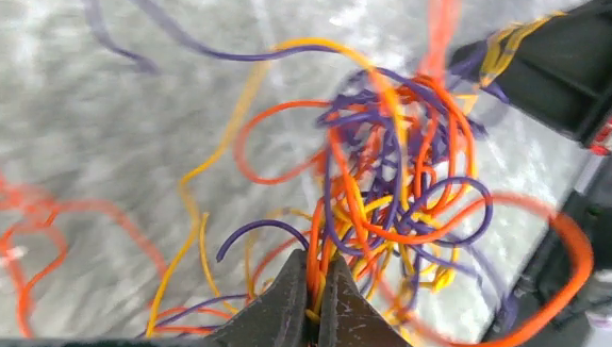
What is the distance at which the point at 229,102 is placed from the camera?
23.8 centimetres

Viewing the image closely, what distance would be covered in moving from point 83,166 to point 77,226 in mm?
25

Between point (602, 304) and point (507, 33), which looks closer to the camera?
point (507, 33)

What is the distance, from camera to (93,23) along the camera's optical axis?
0.207 m

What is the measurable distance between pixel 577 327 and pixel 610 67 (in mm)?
304

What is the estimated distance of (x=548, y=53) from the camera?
0.754 ft

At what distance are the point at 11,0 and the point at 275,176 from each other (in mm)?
133

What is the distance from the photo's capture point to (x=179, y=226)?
0.724ft

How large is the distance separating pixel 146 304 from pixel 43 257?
0.047 meters

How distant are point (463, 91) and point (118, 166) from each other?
24.2 cm

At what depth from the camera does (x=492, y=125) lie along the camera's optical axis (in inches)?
14.06

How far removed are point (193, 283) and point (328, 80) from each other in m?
0.136

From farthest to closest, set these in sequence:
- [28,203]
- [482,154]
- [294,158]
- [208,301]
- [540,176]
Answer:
1. [540,176]
2. [482,154]
3. [294,158]
4. [208,301]
5. [28,203]

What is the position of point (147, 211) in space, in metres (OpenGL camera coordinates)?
(-0.071, -0.017, -0.213)

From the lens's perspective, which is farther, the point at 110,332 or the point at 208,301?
the point at 208,301

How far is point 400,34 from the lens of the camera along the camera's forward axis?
307mm

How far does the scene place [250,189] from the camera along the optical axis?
24.2 centimetres

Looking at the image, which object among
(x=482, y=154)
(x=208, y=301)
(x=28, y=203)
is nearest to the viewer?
(x=28, y=203)

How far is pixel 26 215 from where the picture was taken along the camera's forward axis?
189 mm

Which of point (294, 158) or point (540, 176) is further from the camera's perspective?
point (540, 176)

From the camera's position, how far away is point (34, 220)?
0.624 feet

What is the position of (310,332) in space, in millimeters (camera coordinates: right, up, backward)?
(1, -29, -82)

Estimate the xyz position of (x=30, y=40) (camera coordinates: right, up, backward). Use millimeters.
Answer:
(-109, 52, -194)
